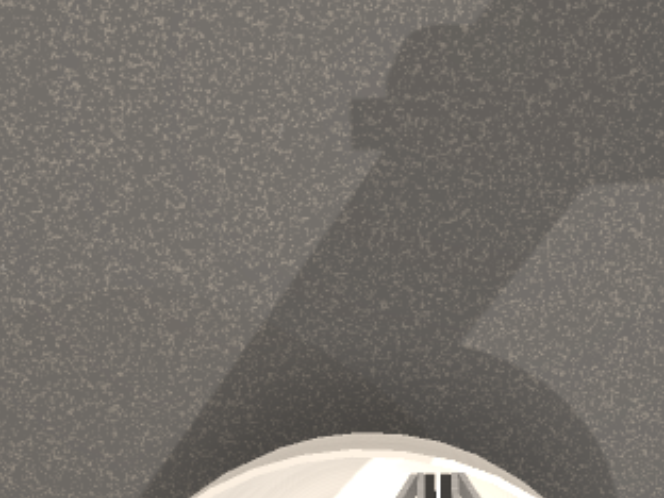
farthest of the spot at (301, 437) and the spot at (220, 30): The spot at (301, 437)
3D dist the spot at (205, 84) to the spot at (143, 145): 0.034 meters
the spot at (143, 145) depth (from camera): 0.284 meters
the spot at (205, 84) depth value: 0.273 meters
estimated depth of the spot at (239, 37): 0.266 meters
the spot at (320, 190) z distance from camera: 0.282 meters
